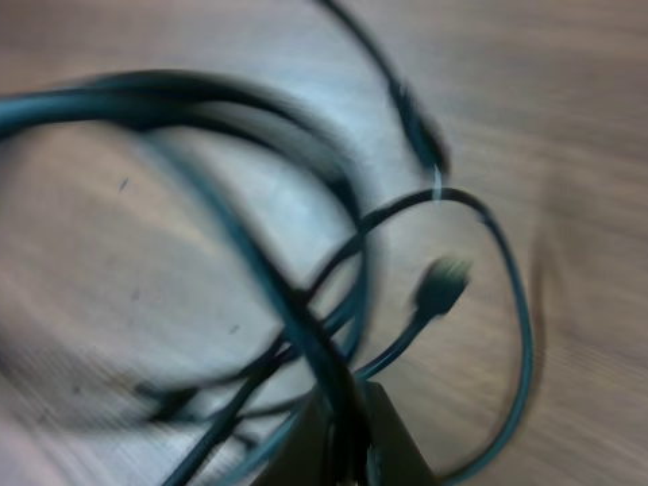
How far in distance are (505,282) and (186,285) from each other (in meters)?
0.242

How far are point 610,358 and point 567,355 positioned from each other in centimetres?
2.0

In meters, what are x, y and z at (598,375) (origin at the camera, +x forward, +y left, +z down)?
(0.220, -0.144, 0.070)

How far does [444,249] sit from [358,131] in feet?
0.332

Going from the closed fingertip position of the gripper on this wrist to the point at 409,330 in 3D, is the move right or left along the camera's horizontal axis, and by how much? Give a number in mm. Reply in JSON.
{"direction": "right", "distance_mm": 48}

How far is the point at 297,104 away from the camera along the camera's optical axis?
326mm

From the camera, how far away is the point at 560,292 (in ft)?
0.762

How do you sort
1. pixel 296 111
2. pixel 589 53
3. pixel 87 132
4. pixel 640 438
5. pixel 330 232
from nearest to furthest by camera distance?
pixel 640 438
pixel 589 53
pixel 330 232
pixel 296 111
pixel 87 132

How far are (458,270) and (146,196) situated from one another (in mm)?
275

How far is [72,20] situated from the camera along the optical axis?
470 mm

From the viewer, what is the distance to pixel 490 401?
0.800 ft

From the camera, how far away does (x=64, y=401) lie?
0.415 m

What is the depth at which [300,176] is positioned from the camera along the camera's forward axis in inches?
12.56

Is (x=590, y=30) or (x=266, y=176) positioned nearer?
(x=590, y=30)

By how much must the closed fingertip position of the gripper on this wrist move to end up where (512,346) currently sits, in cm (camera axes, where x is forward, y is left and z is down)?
(14.7, -10.1, 2.4)

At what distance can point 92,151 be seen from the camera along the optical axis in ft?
1.420

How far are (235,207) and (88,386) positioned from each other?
21.8cm

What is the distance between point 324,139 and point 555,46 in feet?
0.510

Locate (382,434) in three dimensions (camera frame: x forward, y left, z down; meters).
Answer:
(0.068, -0.009, 0.030)

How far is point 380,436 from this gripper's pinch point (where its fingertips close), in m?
0.028

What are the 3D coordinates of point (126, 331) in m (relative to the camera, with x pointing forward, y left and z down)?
(0.387, 0.169, 0.076)

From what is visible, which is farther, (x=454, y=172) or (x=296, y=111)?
(x=296, y=111)

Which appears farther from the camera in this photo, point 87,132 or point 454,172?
point 87,132

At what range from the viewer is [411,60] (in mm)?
287

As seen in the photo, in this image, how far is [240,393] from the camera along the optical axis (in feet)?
1.065

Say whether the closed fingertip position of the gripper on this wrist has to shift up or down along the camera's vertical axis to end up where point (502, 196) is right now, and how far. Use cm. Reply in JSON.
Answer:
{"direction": "up", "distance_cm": 6.2}

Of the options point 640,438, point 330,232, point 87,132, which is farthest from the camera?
point 87,132
